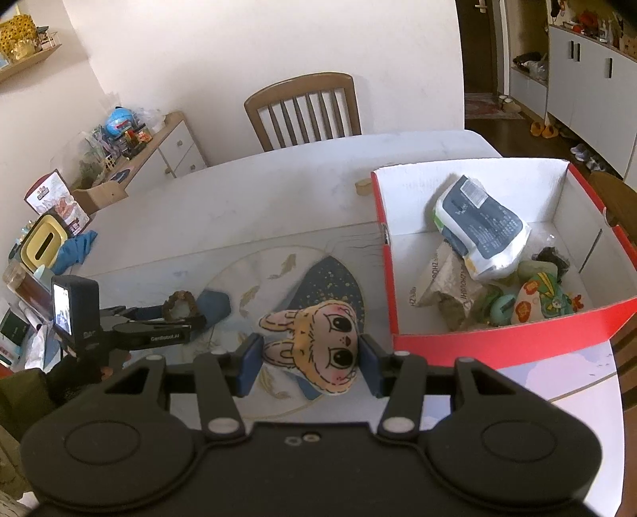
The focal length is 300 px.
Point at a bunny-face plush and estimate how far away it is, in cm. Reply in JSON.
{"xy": [319, 350], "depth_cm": 13.0}
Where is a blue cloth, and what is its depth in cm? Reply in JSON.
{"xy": [76, 248], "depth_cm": 60.7}
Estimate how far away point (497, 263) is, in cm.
25.5
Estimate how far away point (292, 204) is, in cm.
50.2
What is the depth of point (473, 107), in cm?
210.8
